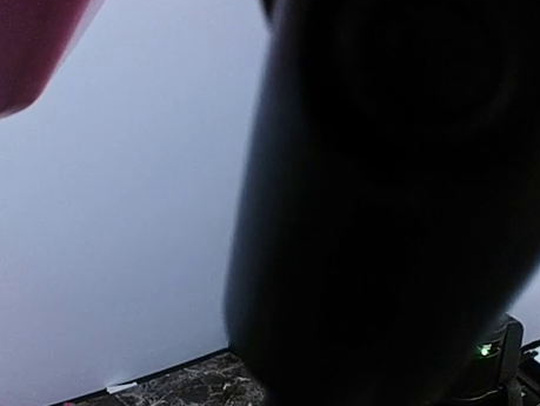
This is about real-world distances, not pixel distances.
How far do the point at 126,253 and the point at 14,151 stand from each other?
0.860ft

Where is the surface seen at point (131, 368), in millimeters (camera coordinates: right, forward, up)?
(-269, 697, -313)

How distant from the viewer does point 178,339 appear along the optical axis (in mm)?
790

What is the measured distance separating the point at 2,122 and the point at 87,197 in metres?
0.176

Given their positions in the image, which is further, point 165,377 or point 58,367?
point 165,377

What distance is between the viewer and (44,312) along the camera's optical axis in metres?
0.534

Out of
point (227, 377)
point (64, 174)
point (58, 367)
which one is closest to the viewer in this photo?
point (64, 174)

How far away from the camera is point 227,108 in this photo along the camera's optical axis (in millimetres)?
759

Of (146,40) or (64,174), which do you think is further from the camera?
(146,40)

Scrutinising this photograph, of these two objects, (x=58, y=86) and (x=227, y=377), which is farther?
(x=227, y=377)

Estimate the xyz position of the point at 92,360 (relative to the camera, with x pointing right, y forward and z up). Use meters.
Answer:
(-0.312, 0.620, -0.269)

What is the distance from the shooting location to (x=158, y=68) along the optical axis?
610 mm

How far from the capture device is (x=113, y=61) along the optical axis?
543 millimetres

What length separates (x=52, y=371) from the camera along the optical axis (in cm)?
55.5

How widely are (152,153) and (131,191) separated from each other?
0.234 feet

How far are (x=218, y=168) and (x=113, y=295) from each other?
310mm

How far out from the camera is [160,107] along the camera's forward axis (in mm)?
636

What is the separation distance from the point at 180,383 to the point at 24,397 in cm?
30.0

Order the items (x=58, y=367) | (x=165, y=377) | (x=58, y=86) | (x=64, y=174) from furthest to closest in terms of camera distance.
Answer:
(x=165, y=377) > (x=58, y=367) > (x=64, y=174) > (x=58, y=86)

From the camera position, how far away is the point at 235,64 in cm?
74.4

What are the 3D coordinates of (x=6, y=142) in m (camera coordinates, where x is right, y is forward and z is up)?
(-0.341, 0.443, 0.080)

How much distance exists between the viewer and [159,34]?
59.3 cm

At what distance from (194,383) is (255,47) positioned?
2.204 ft
